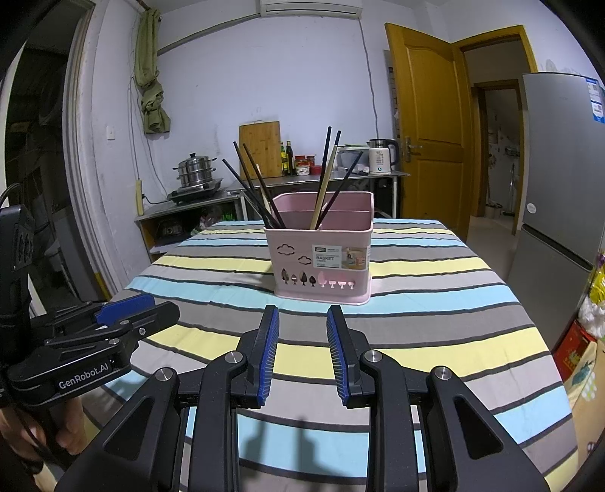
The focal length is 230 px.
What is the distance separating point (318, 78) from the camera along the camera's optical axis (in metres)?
1.438

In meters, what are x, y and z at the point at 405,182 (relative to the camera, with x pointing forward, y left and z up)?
(1.511, -0.756, 0.516)

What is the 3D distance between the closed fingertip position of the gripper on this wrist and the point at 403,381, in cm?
7.4

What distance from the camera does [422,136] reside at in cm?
138.1

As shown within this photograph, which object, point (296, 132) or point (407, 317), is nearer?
point (407, 317)

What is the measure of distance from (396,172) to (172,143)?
5.556ft

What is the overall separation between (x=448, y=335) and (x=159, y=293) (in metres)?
0.470

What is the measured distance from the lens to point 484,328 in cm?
21.8

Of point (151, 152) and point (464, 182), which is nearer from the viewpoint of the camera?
point (151, 152)

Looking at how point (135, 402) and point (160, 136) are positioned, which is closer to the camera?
point (135, 402)

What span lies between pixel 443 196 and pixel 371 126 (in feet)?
2.682

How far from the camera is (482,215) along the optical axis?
2582 mm

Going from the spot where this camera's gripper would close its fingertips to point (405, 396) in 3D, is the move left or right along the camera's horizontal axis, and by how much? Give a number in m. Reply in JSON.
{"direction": "right", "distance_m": 0.031}

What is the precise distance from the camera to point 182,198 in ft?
4.263

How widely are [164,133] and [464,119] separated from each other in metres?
2.450

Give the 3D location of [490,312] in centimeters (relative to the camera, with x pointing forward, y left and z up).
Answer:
(23.5, -26.2, -8.0)

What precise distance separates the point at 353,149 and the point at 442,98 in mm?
908

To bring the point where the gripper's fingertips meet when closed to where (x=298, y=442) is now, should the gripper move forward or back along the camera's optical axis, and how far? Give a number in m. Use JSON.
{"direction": "forward", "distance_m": 0.022}

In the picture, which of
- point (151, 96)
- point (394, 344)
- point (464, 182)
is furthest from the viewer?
point (464, 182)

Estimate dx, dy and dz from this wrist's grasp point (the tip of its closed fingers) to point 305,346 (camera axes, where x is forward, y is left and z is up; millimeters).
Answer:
(127, -4, -70)

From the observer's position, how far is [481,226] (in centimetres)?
229.2

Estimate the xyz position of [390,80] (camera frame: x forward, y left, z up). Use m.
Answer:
(1.467, -0.766, 1.483)

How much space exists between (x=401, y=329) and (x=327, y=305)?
109mm

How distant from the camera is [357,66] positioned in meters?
1.402

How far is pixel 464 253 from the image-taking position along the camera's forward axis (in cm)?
38.7

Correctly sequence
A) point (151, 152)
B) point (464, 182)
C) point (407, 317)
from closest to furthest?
point (407, 317) < point (151, 152) < point (464, 182)

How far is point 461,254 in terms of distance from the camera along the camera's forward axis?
1.270ft
